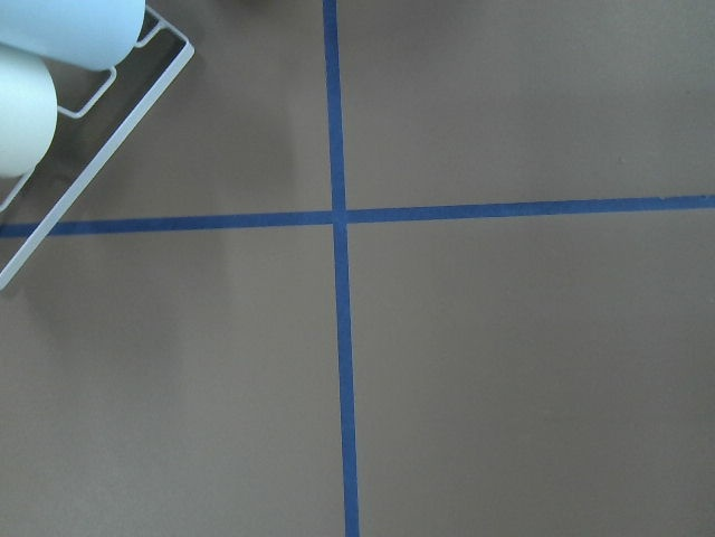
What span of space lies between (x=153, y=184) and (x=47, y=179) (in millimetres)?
75

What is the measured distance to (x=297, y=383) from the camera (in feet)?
1.232

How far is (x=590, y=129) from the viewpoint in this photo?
37.7 cm

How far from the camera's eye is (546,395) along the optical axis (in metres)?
0.378

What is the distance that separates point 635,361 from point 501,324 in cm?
10.2

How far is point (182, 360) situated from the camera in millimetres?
374

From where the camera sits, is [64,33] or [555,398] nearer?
[64,33]

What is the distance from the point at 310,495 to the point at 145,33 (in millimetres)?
351

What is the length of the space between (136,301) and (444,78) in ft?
0.895

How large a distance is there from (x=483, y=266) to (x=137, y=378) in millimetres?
262

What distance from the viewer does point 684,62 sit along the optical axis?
14.83 inches

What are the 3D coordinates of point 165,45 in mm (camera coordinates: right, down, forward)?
(-137, -161, 369)

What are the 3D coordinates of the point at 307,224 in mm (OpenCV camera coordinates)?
(-36, -34, 375)

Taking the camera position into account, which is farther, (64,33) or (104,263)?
(104,263)

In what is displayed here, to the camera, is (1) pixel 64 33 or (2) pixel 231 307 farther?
(2) pixel 231 307

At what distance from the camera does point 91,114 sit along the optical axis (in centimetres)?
37.0

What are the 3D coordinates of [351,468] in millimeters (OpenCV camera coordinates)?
(-5, 142, 377)

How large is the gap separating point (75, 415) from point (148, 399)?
5.4cm

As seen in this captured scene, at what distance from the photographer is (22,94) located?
0.866 feet

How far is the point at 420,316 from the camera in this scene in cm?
37.6

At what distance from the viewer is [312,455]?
0.376m
